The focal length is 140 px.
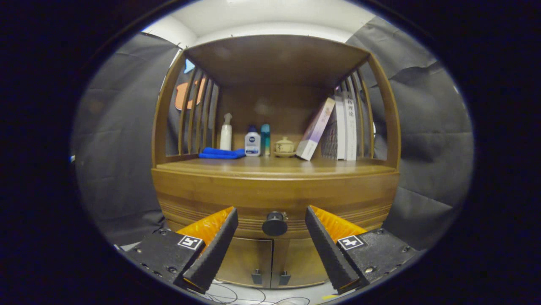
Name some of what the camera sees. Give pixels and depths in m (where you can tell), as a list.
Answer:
- round dark knob (274, 223): 0.164 m
- countertop (274, 166)
- lidded cup (284, 146): 0.475 m
- small white bottle (252, 144): 0.514 m
- white spray bottle (226, 132): 0.506 m
- folded blue cloth (222, 153): 0.418 m

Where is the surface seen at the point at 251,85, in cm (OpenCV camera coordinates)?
(-10.4, -35.6, 53.3)

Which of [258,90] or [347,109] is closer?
[347,109]

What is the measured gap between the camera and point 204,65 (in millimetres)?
319

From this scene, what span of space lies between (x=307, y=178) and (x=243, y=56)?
17.11 inches

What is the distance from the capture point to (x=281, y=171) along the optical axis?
0.769 ft

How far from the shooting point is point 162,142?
0.231 metres

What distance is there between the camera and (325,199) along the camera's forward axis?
20.7 centimetres

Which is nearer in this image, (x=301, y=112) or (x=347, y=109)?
(x=347, y=109)

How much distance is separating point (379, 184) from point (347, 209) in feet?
0.297

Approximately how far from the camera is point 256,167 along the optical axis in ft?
0.922

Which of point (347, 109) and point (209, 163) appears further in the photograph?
point (347, 109)

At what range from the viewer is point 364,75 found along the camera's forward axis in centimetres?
69.3

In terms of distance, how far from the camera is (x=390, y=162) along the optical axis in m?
0.223

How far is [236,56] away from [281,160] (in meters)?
0.408

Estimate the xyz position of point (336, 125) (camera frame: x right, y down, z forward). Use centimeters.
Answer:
(19.9, -10.6, 39.8)

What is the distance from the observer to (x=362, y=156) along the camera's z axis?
0.352 m

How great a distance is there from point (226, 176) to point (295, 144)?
0.388 metres
